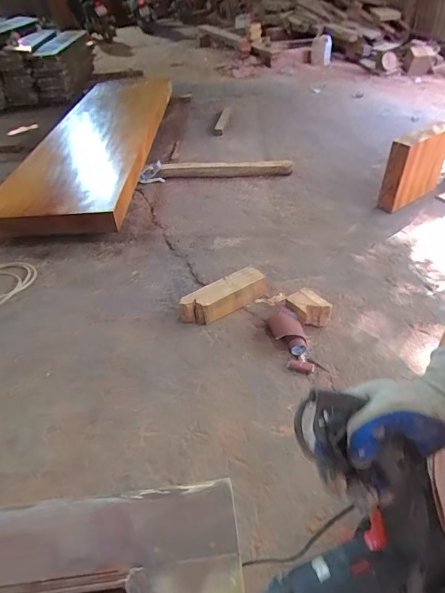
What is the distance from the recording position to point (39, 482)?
124.9 cm

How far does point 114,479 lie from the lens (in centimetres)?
129.1

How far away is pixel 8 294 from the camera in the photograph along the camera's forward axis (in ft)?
6.844

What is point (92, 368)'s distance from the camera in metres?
1.654

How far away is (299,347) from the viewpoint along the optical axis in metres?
1.652

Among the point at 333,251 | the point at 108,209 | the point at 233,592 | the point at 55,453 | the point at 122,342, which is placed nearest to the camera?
the point at 233,592

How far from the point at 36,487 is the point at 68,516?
90.1 centimetres

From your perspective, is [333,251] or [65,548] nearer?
[65,548]

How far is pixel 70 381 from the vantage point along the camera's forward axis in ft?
5.193

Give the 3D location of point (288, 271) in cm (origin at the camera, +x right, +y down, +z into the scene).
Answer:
(35.9, -13.6, 212.7)

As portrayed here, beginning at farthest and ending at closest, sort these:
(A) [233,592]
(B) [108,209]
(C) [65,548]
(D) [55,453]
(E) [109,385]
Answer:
(B) [108,209]
(E) [109,385]
(D) [55,453]
(C) [65,548]
(A) [233,592]

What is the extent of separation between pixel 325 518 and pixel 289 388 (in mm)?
478

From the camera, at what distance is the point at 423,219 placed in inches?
95.26

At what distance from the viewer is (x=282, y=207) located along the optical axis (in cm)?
264.8

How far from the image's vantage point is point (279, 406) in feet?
4.828

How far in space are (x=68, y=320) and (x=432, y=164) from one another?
2.377 meters

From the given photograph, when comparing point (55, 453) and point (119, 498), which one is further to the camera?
point (55, 453)

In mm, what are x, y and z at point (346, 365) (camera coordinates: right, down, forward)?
(511, 285, 1602)

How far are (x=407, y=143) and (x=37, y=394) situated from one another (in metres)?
2.261

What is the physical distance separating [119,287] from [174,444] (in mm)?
1018

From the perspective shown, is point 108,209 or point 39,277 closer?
point 39,277

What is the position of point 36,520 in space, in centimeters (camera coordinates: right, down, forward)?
(-23.5, 28.3, 49.2)

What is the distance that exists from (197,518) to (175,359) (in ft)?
4.015
